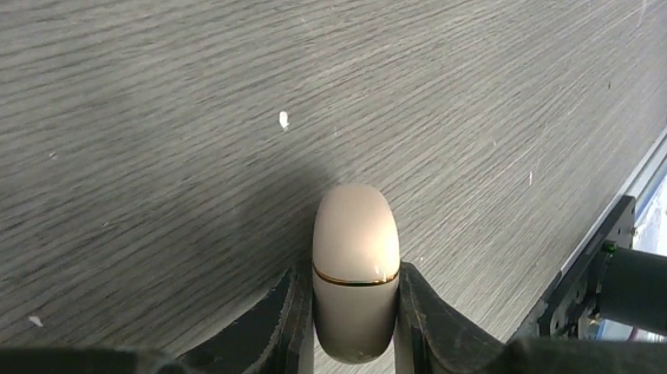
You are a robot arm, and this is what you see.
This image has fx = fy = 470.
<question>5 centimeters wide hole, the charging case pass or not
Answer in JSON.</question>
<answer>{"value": true}</answer>
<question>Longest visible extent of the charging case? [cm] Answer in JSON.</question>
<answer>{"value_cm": 4.9}</answer>
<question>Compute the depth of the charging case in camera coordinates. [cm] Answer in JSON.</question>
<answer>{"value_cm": 11.8}</answer>
